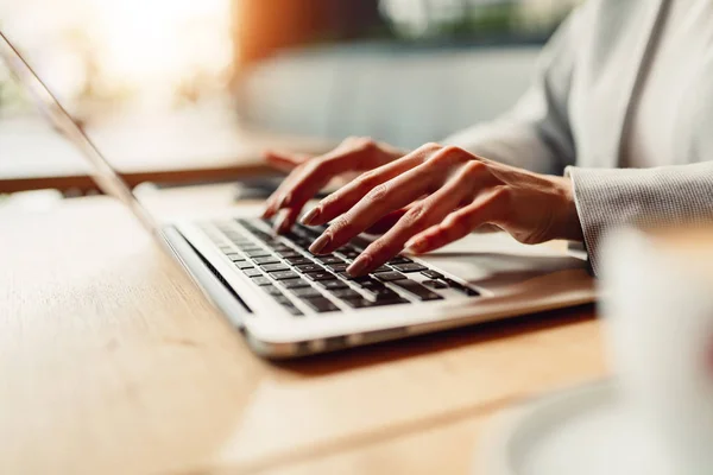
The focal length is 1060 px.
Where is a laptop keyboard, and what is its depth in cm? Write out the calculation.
Pixel: (322, 271)
Edges: (203, 230), (479, 295)
Size in pixels = sqrt((479 - 203)^2 + (295 - 230)^2) = 284 px
Actual size: about 17.0 cm
Distance = focal length * actual size / size in pixels = 1060 * 17.0 / 284 = 63.5 cm
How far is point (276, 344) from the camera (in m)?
0.530
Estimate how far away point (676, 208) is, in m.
0.662
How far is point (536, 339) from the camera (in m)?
0.567
